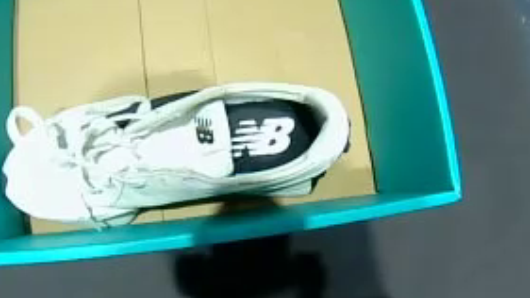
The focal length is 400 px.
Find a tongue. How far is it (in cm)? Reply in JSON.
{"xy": [195, 146], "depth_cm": 27.1}
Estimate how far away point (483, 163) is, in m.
0.410
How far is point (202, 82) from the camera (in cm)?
37.7
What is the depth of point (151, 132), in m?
0.278
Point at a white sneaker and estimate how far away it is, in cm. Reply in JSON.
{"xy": [106, 161], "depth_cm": 27.7}
